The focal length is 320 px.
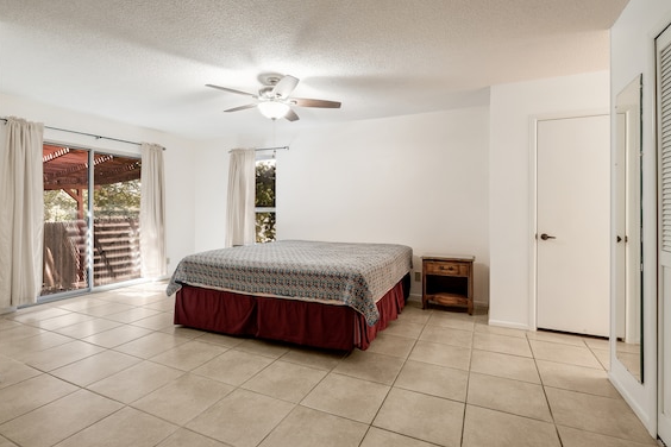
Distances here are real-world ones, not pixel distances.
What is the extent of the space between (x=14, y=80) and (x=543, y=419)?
5111 mm

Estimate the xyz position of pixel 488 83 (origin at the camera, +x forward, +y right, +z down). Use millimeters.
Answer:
(3258, 1530, -1407)

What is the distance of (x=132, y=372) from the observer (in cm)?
232

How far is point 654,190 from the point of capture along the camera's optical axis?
169 centimetres

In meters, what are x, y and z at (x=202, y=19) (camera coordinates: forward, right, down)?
(2.09, -0.88, -1.35)

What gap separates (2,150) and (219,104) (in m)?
2.43

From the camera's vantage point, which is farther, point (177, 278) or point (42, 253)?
point (42, 253)

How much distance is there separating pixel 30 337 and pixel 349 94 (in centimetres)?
390

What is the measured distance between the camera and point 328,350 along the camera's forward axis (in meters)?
2.77

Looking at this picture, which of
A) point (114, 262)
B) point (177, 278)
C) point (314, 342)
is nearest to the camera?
point (314, 342)

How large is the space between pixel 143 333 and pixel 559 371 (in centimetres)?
352

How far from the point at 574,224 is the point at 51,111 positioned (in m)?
5.99

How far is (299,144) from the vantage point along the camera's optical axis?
5.11m

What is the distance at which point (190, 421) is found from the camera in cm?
179

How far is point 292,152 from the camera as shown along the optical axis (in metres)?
5.18

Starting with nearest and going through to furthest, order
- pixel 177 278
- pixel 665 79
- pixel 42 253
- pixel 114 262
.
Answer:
1. pixel 665 79
2. pixel 177 278
3. pixel 42 253
4. pixel 114 262

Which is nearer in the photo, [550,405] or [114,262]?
[550,405]

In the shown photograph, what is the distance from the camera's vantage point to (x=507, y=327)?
3.30 meters

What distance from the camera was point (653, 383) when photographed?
66.7 inches

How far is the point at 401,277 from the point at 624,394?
1.97 meters

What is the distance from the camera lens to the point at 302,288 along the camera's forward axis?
8.88 ft

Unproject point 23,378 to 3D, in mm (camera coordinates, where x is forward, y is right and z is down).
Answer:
(2215, -2155, 1067)

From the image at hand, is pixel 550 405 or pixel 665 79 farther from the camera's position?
pixel 550 405
